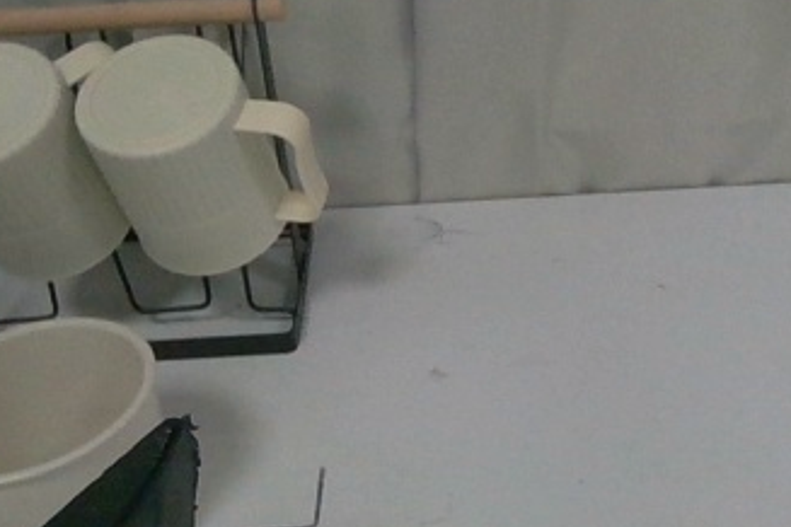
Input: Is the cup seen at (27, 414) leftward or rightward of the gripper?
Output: left
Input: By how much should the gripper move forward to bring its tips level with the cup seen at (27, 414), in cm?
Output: 23.2
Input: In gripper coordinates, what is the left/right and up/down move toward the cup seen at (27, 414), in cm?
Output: 19.8 to the left / 21.1 down
